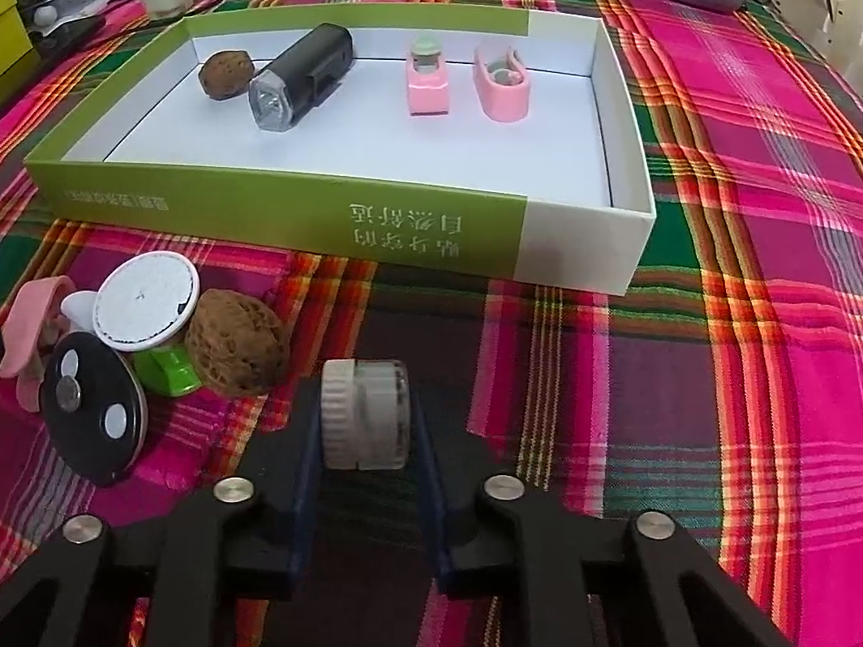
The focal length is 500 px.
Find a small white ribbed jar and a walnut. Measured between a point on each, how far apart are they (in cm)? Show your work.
Small white ribbed jar: pixel (366, 398), depth: about 11.0 cm
Walnut: pixel (236, 343), depth: about 12.1 cm
Difference across the image: about 3.4 cm
Depth difference = 12.1 - 11.0 = 1.1 cm
Distance = sqrt(difference across the image^2 + depth difference^2) = sqrt(3.4^2 + 1.1^2) = 3.6 cm
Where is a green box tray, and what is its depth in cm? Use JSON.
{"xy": [285, 212], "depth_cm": 15.8}
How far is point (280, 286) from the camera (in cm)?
16.6
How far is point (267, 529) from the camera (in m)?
0.073
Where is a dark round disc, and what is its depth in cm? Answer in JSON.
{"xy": [94, 406], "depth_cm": 12.4}
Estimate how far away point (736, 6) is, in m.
0.288
